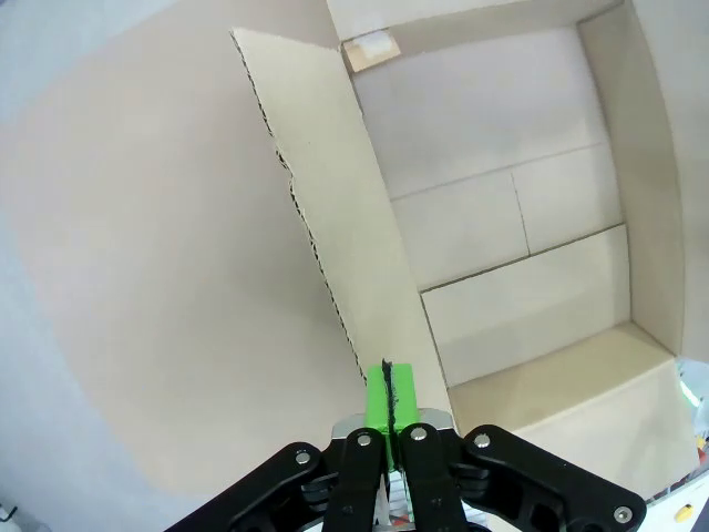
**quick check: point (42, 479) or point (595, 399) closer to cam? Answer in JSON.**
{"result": "point (595, 399)"}

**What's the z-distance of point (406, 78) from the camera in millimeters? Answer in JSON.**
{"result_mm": 340}

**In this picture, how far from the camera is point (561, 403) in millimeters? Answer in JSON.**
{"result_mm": 342}

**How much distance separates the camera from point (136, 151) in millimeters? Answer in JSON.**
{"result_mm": 366}

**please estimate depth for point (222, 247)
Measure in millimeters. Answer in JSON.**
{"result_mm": 395}

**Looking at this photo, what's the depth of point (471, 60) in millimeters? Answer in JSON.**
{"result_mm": 332}

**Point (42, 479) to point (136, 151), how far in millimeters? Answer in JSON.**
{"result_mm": 704}

